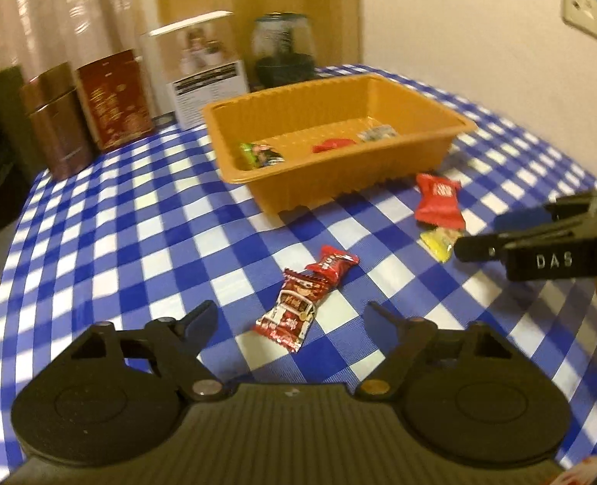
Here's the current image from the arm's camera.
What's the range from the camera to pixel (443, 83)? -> Roughly 51.4 centimetres from the viewpoint.
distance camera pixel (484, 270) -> It's about 20.5 centimetres away.
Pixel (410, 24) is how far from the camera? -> 48.9 centimetres.
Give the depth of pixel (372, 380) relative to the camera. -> I'd estimate 6.4 centimetres.
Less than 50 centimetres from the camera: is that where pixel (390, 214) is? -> Yes.
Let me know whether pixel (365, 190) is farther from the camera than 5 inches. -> Yes.
